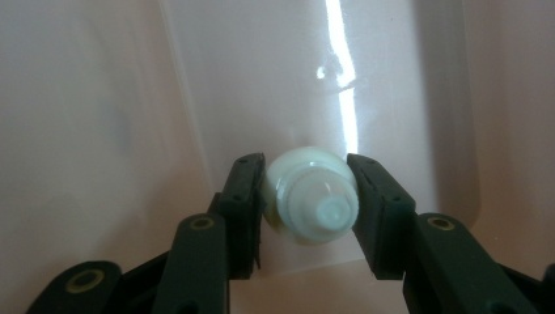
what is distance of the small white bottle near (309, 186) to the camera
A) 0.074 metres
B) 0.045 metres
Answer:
A
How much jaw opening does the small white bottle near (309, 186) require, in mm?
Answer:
27 millimetres
